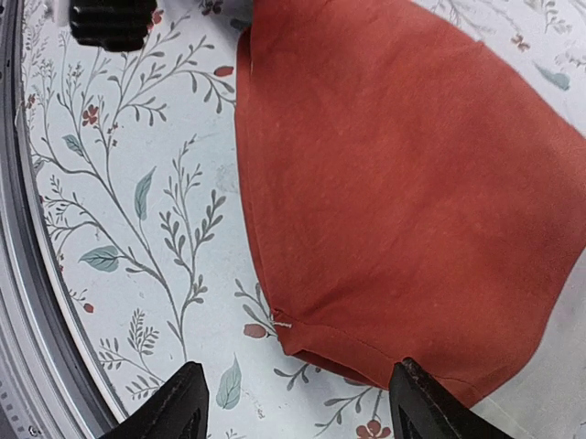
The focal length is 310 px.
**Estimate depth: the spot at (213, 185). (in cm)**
That's 15 cm.

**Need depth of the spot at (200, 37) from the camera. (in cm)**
Maybe 16 cm.

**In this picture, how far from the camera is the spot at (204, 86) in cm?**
It's about 15 cm away.

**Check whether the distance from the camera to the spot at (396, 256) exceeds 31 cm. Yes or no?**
no

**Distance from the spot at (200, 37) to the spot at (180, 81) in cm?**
My estimate is 3 cm.

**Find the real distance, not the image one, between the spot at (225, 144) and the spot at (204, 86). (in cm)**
It's about 4 cm.

